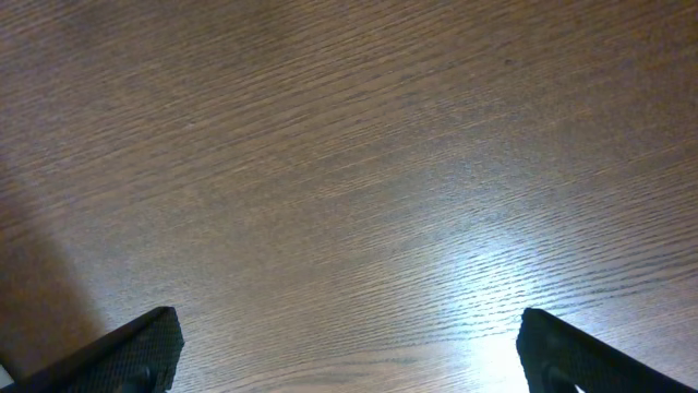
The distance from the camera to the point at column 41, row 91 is 20 centimetres.
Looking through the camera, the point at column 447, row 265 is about 23 centimetres away.
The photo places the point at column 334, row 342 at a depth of 24 centimetres.
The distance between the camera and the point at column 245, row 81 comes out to 20 centimetres.
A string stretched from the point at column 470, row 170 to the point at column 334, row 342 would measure 15 centimetres.
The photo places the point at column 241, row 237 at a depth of 22 centimetres.
